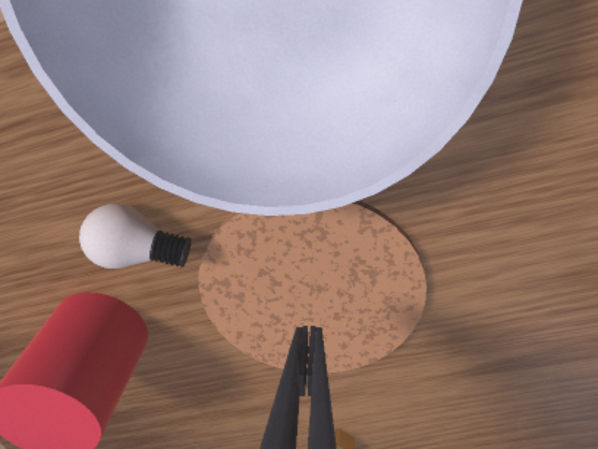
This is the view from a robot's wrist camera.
Horizontally, the bulb is offset from the gripper to the left.
To line up with the cylinder, the gripper must shift left.
The bowl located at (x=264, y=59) appears at a camera distance of 156 millimeters.
The side-to-side move that centers the gripper on the bowl is 14 millimeters to the left.
Before approaching pixel (x=443, y=250), the arm must first move 51 millimeters to the right and 5 millimeters up.
The forward offset of the coaster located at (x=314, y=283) from the gripper's fingertips along the approach axis is 38 millimeters.
Centering the claw on pixel (x=289, y=72) means moving it 7 millimeters to the left and 75 millimeters up.
